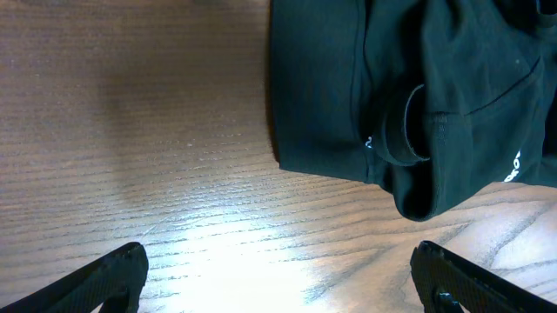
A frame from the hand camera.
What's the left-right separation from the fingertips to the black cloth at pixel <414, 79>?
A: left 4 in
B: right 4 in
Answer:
B: right 4 in
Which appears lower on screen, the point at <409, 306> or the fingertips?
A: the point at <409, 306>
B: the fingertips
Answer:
A: the point at <409, 306>
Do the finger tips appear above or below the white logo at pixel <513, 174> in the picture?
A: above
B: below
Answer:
B: below
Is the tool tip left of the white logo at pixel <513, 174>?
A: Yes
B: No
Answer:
A: Yes
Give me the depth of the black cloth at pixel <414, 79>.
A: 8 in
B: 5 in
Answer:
A: 8 in
